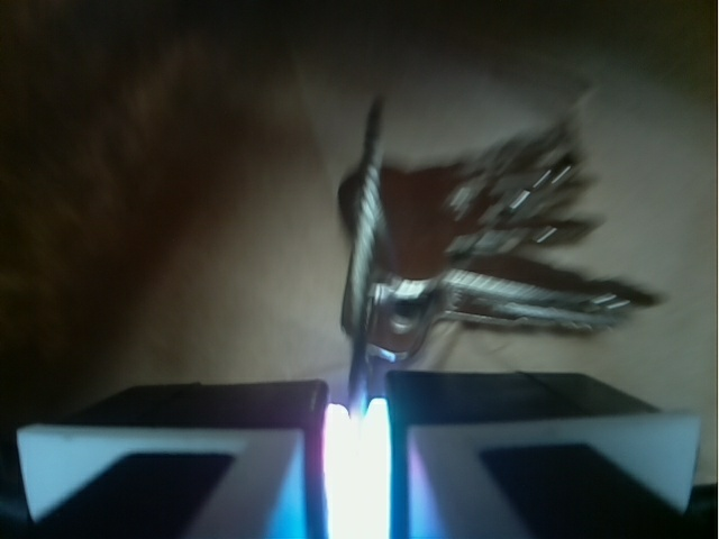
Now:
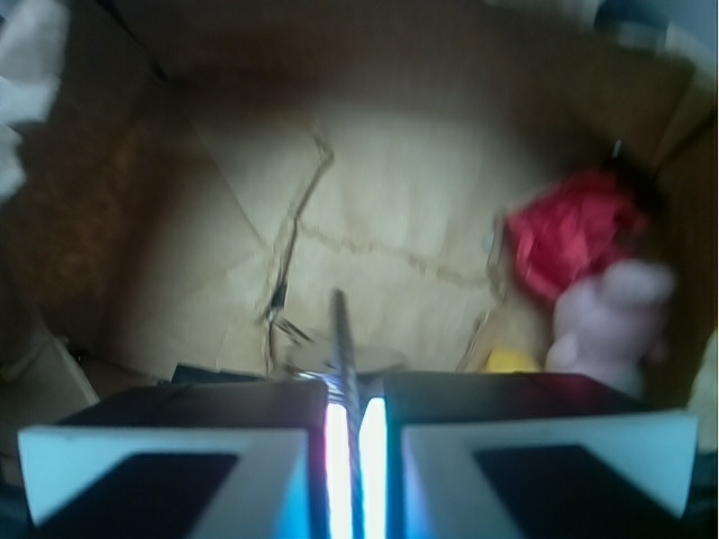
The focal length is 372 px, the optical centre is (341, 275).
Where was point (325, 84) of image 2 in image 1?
[575, 30]
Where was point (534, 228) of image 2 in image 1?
out of view
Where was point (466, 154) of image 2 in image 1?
out of view
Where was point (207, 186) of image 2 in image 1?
[284, 189]
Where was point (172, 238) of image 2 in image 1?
[191, 277]
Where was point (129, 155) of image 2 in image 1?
[157, 101]
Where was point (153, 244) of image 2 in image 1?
[155, 278]
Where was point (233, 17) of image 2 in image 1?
out of view
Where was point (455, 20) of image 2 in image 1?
out of view
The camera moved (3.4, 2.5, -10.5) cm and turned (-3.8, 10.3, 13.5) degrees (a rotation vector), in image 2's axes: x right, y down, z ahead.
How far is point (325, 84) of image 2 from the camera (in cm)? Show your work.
Match in image 1: (575, 30)
Lens distortion: too large to triangulate
Estimated depth ≈ 19.2 cm
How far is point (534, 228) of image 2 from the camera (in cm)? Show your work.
Match in image 1: out of view, so can't triangulate
Estimated depth ≈ 16.6 cm
